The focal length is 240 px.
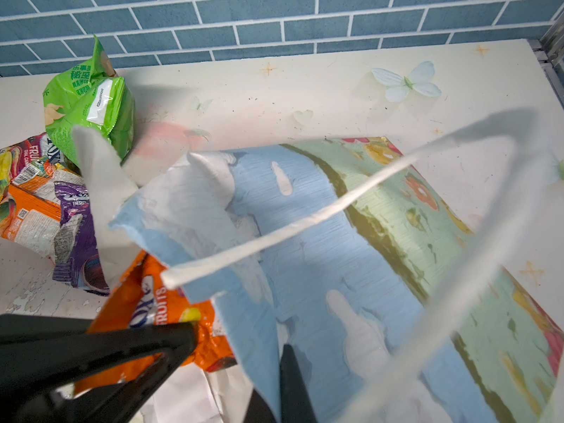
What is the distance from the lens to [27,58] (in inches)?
20.62

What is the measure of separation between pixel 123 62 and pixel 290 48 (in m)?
0.371

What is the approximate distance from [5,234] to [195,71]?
0.404 metres

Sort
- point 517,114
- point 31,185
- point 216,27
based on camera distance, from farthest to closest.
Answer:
point 216,27 → point 517,114 → point 31,185

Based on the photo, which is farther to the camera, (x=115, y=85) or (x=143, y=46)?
(x=143, y=46)

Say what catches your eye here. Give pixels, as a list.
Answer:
- sky-and-flower printed paper bag [389, 234]

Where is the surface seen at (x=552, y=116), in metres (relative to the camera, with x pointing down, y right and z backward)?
(-0.134, 0.411, -0.381)

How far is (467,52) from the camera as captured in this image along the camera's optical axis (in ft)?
1.475

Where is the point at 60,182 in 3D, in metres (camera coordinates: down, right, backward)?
(-0.037, -0.310, -0.322)

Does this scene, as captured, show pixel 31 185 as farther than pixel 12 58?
No

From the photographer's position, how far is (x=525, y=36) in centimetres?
46.7

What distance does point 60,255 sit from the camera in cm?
29.6

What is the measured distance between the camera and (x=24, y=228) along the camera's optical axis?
0.316 m

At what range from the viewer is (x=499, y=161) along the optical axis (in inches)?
14.00

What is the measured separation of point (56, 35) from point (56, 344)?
2.232 ft

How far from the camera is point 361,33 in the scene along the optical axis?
18.43 inches

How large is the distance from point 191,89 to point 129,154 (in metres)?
0.168

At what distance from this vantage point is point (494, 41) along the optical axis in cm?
47.4
